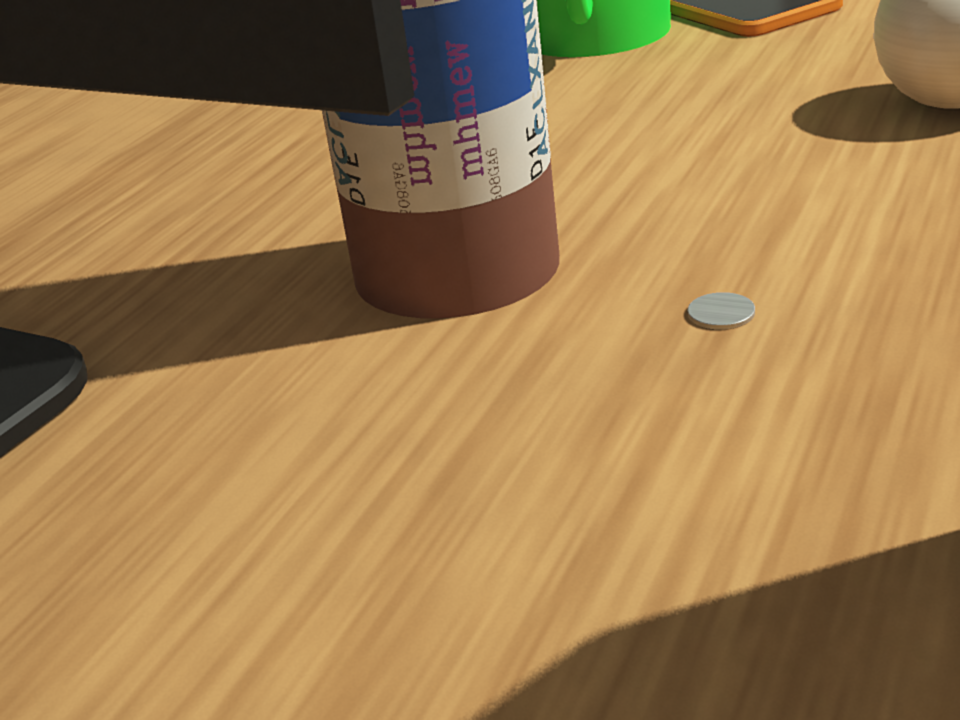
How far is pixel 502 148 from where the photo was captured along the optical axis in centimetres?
41.2

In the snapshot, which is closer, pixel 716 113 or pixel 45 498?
pixel 45 498

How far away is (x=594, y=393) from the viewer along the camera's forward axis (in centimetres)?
38.5

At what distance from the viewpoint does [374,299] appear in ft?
1.465

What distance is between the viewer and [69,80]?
0.786ft

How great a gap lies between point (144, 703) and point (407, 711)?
0.063 m

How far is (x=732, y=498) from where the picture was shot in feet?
1.097

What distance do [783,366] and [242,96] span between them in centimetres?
21.7

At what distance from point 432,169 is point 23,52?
18.1 centimetres

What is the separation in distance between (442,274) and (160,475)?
4.55 inches

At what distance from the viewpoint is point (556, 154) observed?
55.0 cm

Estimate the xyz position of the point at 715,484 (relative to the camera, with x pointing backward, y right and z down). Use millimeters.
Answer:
(-340, 63, 33)

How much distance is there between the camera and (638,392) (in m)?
0.383

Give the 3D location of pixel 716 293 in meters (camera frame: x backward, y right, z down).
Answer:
(-0.425, 0.079, -0.022)

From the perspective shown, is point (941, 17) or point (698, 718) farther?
point (941, 17)

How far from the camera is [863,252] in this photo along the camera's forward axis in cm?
44.2
